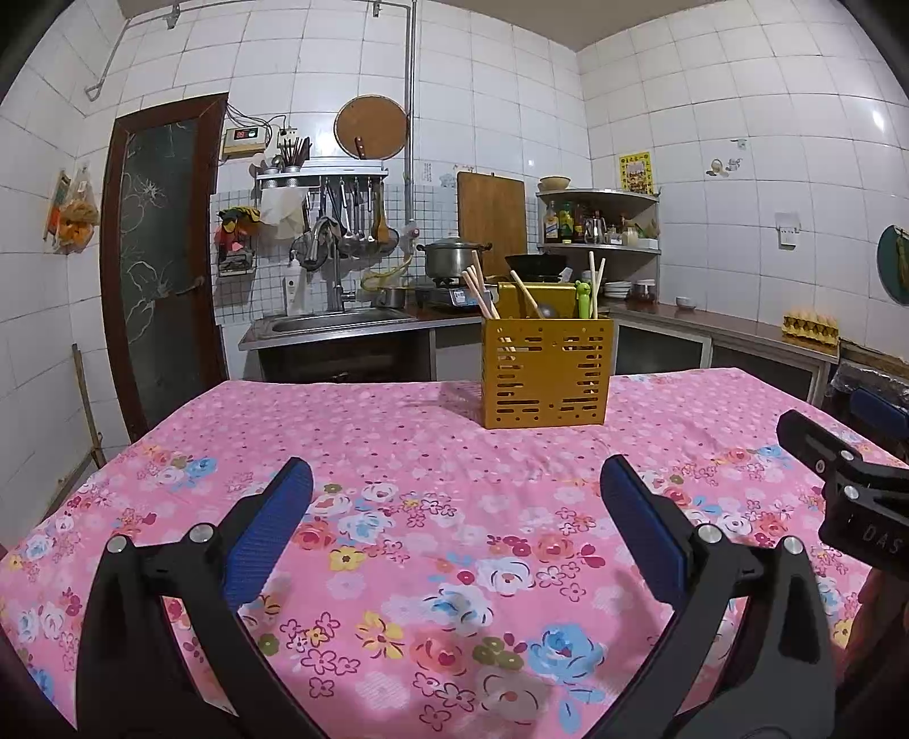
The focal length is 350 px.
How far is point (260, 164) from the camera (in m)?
1.195
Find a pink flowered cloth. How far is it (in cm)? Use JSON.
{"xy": [455, 583], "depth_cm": 19.0}
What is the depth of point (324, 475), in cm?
30.7
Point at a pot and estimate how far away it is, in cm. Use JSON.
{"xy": [449, 255], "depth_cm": 137.8}
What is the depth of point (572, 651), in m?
0.132
